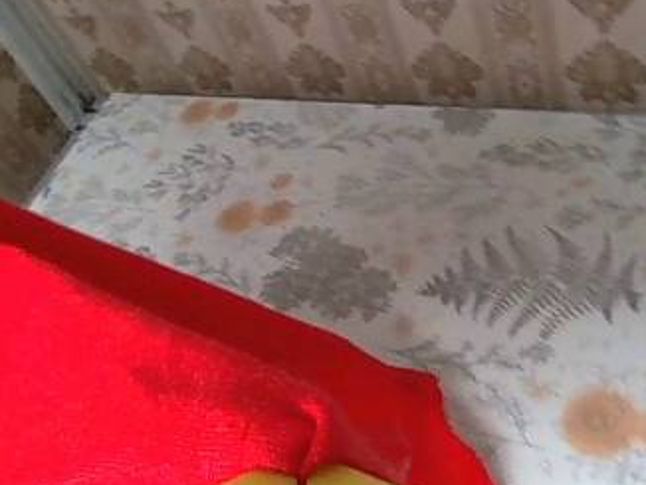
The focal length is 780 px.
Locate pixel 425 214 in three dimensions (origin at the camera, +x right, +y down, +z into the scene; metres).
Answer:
(0.085, -0.024, 0.650)

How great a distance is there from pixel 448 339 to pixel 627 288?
0.423ft

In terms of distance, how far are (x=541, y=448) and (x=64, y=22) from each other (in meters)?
0.700

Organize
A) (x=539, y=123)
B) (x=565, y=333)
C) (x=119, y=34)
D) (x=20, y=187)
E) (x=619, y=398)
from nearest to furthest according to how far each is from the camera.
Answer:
(x=619, y=398), (x=565, y=333), (x=539, y=123), (x=119, y=34), (x=20, y=187)

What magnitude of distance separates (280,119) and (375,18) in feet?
0.499

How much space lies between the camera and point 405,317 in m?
0.596

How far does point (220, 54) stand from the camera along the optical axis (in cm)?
82.2

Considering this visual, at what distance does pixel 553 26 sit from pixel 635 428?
32.2 centimetres

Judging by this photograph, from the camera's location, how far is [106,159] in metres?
0.852

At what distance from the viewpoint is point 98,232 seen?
2.551 ft

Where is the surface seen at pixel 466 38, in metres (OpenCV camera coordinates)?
(0.125, -0.179, 0.675)

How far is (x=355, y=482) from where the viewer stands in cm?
8.5

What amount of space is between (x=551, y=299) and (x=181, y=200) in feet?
1.228

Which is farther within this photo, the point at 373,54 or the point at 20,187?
the point at 20,187

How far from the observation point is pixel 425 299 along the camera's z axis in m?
0.599

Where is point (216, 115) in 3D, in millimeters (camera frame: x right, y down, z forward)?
(-115, -138, 832)

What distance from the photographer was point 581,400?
0.512 m

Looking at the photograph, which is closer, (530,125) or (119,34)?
(530,125)

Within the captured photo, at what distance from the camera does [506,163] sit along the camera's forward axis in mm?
654

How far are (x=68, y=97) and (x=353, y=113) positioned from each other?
40.7cm

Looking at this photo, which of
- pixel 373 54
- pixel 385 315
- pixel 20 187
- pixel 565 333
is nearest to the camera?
pixel 565 333

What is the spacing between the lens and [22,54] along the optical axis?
900 millimetres

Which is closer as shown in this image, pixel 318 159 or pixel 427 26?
pixel 427 26
